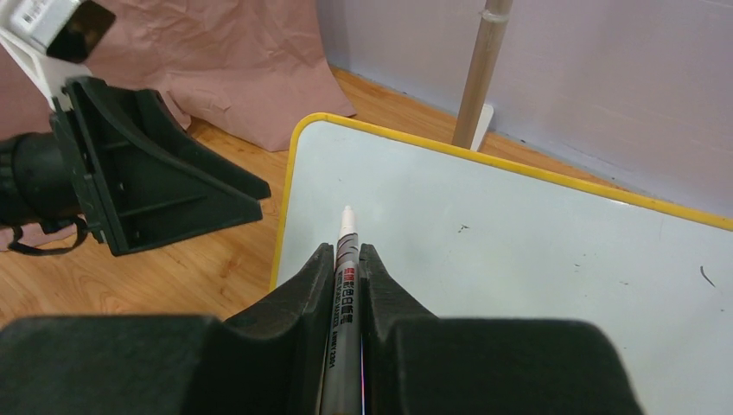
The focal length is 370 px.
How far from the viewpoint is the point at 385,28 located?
62.4cm

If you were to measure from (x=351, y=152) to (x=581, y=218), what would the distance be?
154 mm

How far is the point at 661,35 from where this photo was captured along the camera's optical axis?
16.40 inches

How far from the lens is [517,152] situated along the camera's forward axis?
1.913ft

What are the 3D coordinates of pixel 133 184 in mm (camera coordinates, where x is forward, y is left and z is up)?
(214, 133, 12)

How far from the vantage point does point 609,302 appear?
227mm

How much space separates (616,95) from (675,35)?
88mm

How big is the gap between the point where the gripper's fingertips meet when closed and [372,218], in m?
0.12

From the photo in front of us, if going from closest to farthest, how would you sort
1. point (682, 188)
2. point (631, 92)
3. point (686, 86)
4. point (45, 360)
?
1. point (45, 360)
2. point (686, 86)
3. point (631, 92)
4. point (682, 188)

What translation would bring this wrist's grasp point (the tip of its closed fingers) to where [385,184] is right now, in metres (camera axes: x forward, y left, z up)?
(0.113, -0.021, 0.034)

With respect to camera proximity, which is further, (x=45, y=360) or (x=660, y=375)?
(x=660, y=375)

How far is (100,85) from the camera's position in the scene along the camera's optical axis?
20.1cm

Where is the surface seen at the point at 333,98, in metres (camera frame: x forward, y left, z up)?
(0.643, 0.052, 0.186)

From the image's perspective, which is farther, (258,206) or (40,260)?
(40,260)

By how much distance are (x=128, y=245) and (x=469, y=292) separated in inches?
8.53

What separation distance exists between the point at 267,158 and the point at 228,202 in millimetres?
361

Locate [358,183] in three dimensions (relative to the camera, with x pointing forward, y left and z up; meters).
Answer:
(0.269, 0.004, 0.016)

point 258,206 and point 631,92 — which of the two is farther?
point 631,92

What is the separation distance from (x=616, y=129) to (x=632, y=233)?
0.38 metres

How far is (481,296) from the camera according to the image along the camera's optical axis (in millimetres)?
255

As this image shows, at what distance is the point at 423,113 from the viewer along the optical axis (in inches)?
25.13

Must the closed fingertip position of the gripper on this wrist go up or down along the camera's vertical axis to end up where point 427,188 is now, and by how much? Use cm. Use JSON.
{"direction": "up", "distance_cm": 3.1}

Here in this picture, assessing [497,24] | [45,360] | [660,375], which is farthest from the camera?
[497,24]

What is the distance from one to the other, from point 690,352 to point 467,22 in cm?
47.7

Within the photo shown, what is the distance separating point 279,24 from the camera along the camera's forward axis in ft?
1.93

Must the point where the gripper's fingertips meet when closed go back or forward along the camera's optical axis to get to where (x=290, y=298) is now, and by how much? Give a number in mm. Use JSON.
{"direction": "back", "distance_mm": 58}

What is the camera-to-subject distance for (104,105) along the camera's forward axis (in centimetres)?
19.6
